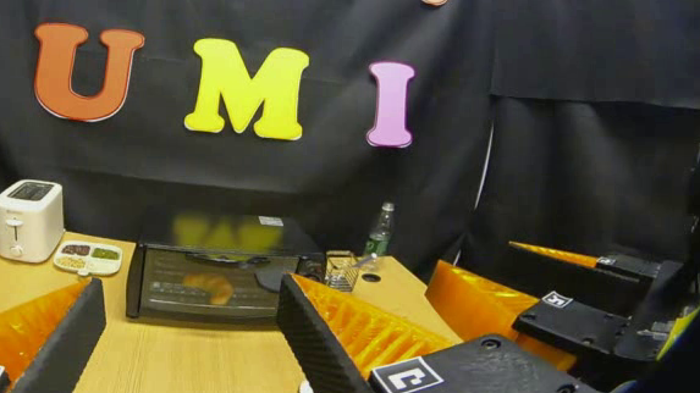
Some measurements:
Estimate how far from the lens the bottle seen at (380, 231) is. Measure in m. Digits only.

0.981

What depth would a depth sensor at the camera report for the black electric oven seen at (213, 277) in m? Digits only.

0.597

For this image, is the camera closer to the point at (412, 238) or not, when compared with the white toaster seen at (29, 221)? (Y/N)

N

